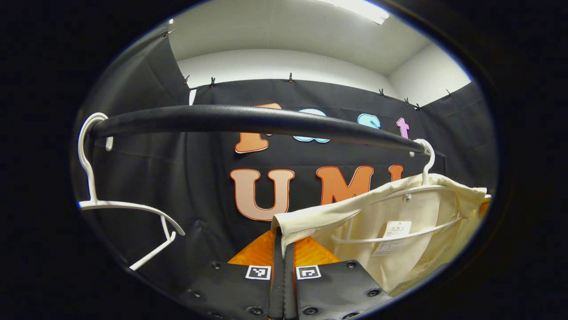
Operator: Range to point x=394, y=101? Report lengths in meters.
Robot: roughly 0.818 meters
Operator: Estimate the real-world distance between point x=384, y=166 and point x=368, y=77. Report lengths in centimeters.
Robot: roughly 93.1 centimeters
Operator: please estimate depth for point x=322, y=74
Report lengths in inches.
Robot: roughly 34.1 inches
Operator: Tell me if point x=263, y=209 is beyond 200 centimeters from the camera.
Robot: no
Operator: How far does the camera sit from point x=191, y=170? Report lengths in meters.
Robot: roughly 0.673 meters
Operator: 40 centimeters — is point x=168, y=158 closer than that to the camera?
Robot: no
